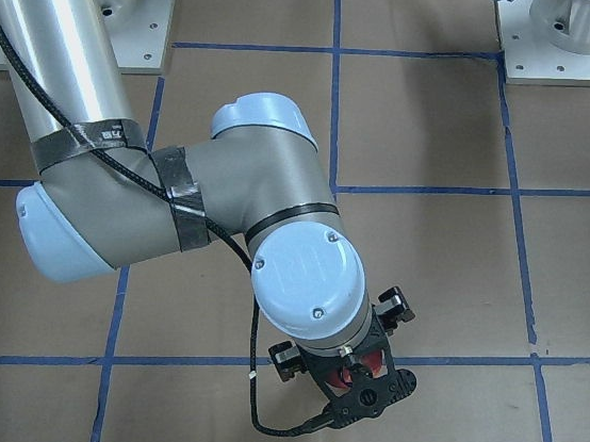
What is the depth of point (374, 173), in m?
0.987
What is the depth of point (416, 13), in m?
1.131
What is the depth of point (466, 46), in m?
1.103
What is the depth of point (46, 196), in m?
0.523
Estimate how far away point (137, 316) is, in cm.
86.7
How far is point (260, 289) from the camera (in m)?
0.506
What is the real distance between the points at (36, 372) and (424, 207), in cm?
49.7
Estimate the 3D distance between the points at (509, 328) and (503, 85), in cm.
38.4
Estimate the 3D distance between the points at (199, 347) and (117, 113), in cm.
38.0
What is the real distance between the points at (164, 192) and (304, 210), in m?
0.100
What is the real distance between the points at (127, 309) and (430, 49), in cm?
56.9
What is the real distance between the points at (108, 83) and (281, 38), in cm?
59.3
